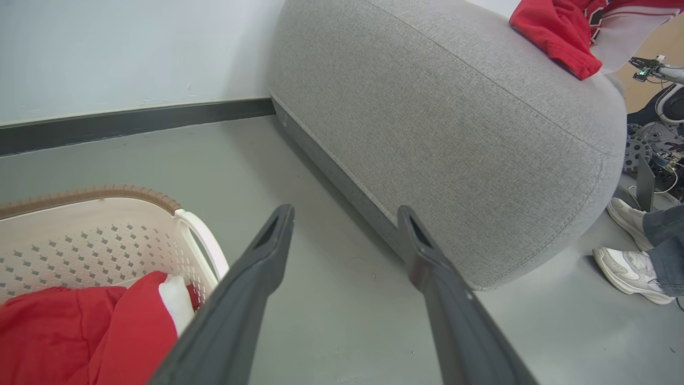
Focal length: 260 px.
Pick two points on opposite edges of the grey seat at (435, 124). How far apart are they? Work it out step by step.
Real span ≈ 51.3 cm
Endpoints: (276, 32), (595, 218)
Span in pixels = √((595 − 276)² + (218 − 32)²) = 369 px
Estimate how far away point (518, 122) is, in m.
0.254
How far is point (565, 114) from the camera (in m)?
0.251
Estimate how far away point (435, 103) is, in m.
0.291
